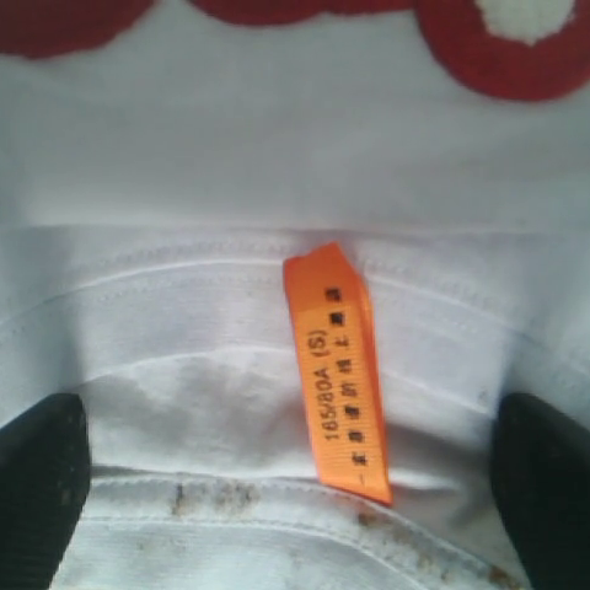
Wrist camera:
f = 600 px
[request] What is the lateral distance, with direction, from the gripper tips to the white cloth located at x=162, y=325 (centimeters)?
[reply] Probably 2.4 centimeters left.
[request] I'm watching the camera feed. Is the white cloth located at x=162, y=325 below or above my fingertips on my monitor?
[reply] The white cloth located at x=162, y=325 appears above the fingertips in the picture.
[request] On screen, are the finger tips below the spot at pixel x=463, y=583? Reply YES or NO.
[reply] NO.
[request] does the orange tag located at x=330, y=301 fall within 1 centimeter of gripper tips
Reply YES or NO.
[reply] NO
